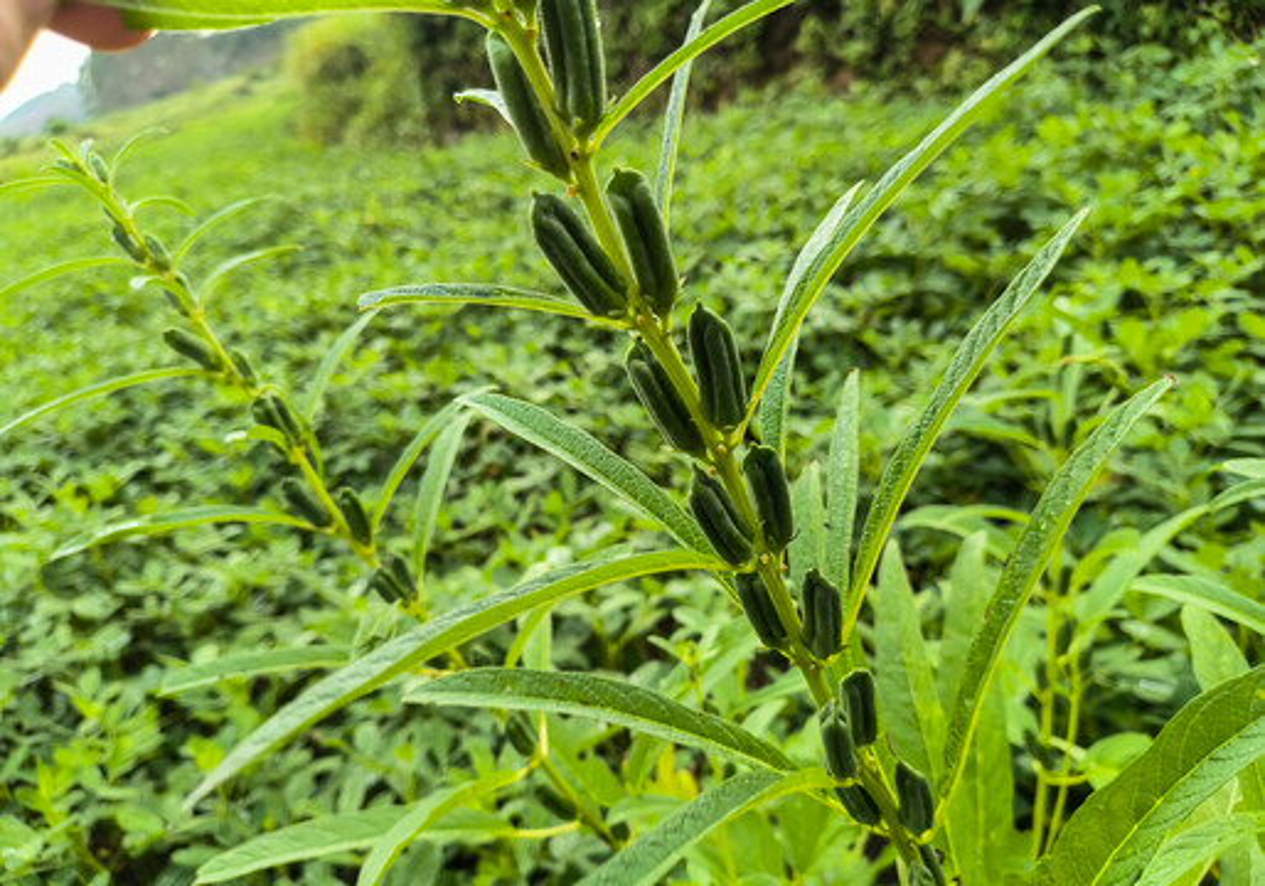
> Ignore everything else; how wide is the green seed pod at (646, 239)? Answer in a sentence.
My estimate is 0.8 centimeters.
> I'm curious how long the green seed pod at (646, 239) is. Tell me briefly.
2.8 centimeters end to end.
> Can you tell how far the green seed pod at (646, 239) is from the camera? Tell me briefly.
Looks like 19.2 centimeters.
